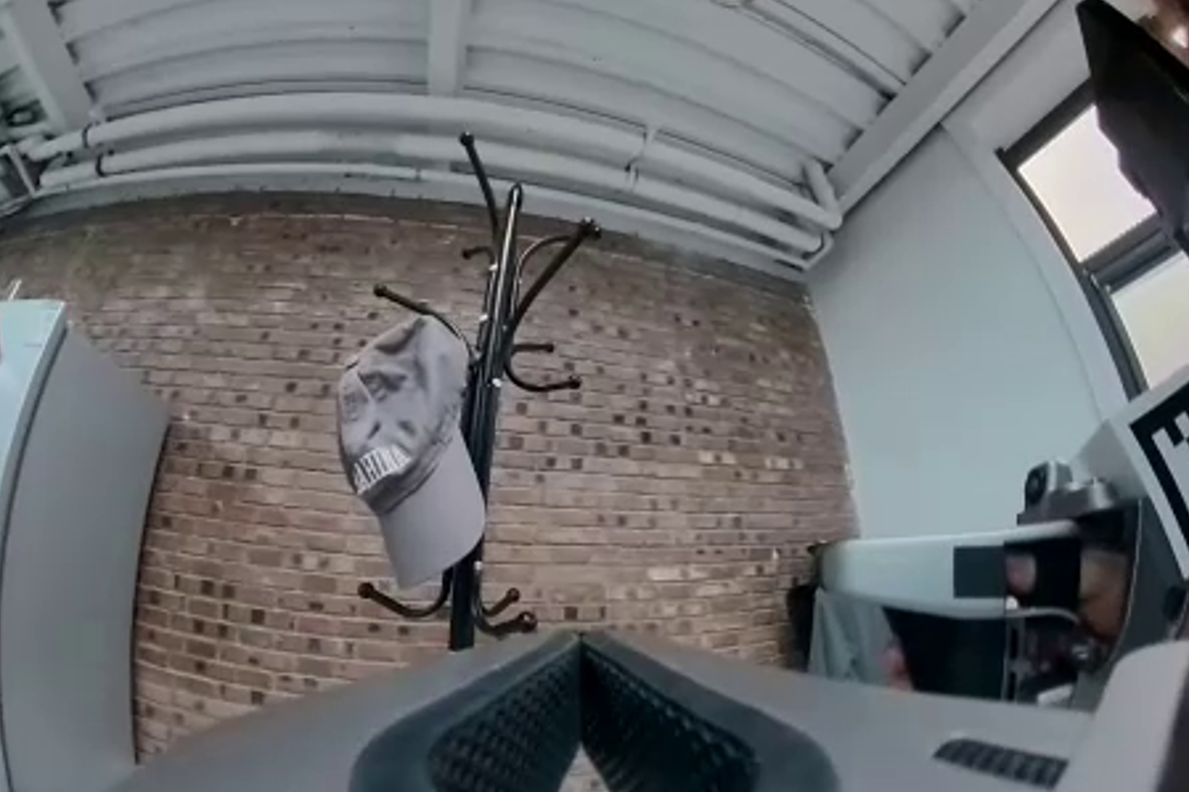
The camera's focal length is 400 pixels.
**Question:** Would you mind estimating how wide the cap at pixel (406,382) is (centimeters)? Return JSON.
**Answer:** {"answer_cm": 11.7}

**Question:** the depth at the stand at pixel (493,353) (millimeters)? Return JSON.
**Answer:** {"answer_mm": 543}

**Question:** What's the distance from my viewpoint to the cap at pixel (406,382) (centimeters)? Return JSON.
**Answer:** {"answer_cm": 38.1}

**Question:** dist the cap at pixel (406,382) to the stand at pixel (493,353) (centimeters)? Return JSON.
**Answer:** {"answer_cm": 18.3}

